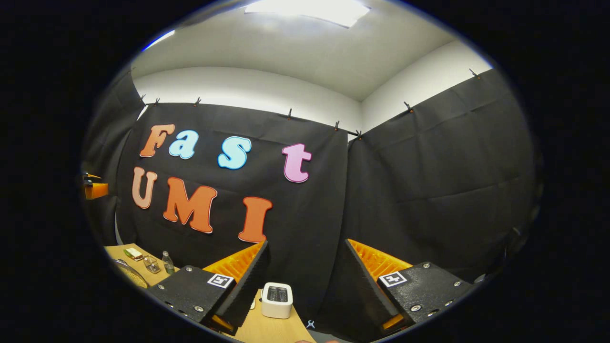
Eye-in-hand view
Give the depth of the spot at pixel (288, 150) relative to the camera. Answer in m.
0.984 meters

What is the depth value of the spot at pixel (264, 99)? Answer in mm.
1696 millimeters

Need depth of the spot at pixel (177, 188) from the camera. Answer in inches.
26.3 inches

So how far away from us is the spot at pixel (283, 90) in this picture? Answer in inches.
71.4 inches

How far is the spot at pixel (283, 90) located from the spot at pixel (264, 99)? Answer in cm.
34.9 centimeters

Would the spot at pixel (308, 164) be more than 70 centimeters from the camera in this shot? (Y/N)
Y

